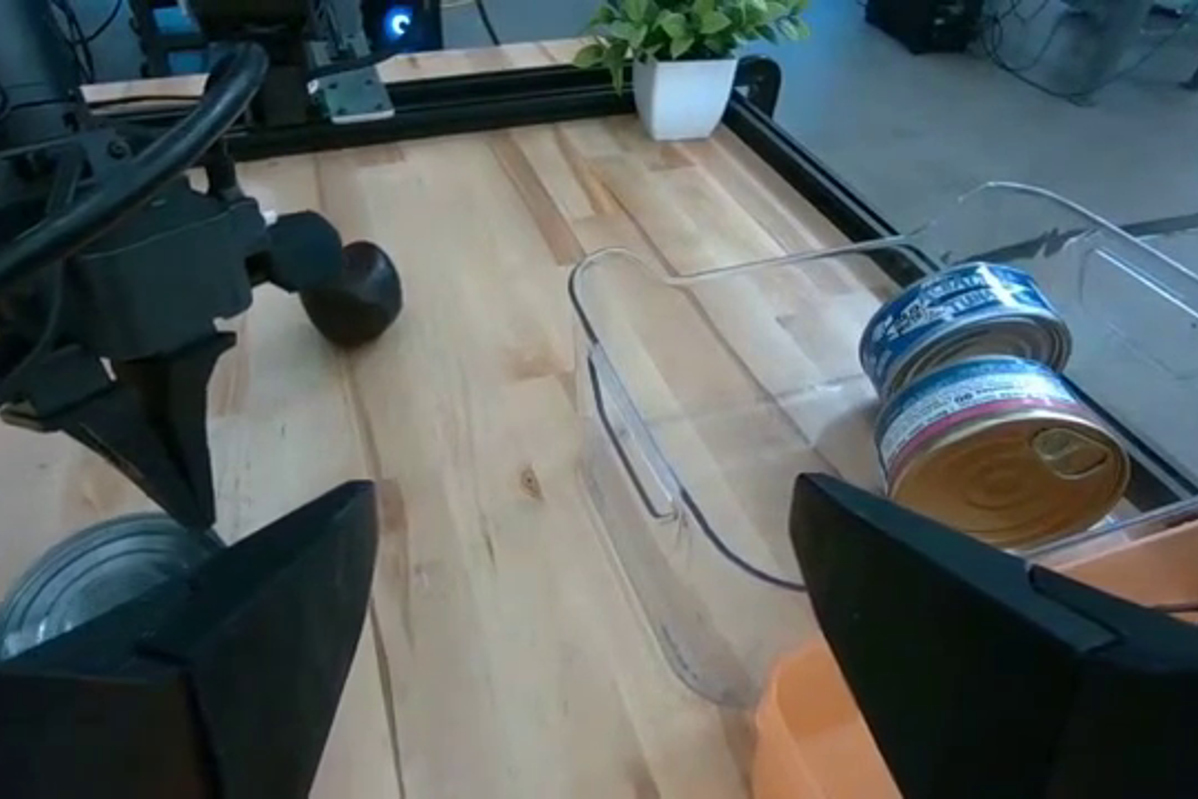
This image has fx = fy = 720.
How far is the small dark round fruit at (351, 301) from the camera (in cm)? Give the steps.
Actual size ≈ 5.3 cm
Opposite edges: (321, 332), (390, 263)
Size in the image = √((390 − 321)² + (332 − 263)²) = 98 px
Depth = focal length × actual size / size in the image = 720 × 5.3 / 98 = 38.9 cm
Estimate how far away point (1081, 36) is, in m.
2.75
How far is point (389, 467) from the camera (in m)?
0.35
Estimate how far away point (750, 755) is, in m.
0.26
